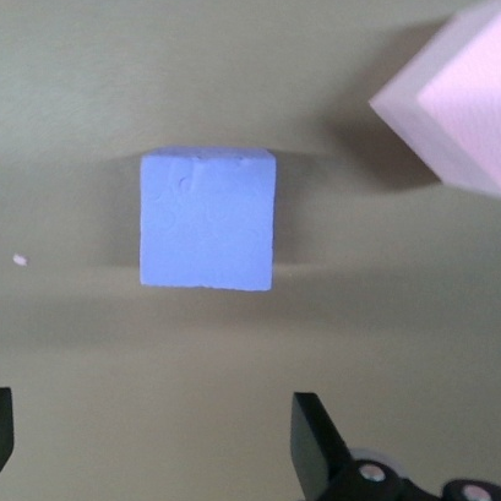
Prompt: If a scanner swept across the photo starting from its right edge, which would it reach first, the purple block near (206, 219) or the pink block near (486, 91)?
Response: The pink block.

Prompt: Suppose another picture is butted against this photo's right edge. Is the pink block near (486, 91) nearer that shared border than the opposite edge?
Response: Yes.

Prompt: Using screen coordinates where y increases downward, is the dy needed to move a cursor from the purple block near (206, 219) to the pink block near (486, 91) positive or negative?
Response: Negative.

